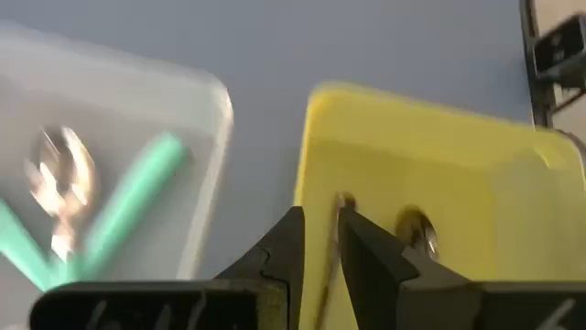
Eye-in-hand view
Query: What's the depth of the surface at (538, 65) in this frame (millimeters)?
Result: 286
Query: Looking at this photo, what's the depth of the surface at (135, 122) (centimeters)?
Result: 22.2
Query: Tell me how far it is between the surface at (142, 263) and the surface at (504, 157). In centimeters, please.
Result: 27.6
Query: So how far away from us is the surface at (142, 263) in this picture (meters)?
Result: 0.190
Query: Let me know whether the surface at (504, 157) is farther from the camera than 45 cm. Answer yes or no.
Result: no
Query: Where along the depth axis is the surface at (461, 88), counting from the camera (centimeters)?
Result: 28.7
